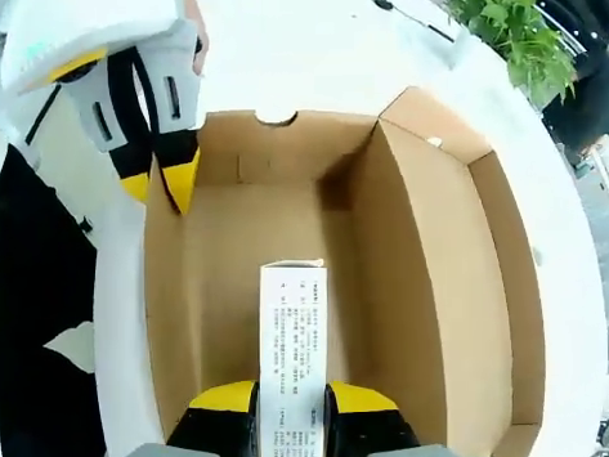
### Which is the far one, the open shoe box at [428, 296] or the surface at [102, 317]?
surface at [102, 317]

### Pick the farther one: the surface at [292, 385] or the surface at [273, 187].
surface at [273, 187]

### Check which of the surface at [366, 416] and the surface at [399, 197] is farther from the camera.
surface at [399, 197]

### Depth of the surface at [210, 287] from the viewer (metres)? Number only.
0.201

### If you measured straight from the open shoe box at [428, 296] to the surface at [366, 416] with a ruler, what would you get (metres)? Number only.
0.095

### Is the surface at [434, 308] out past 0.06 m from the camera?
Yes

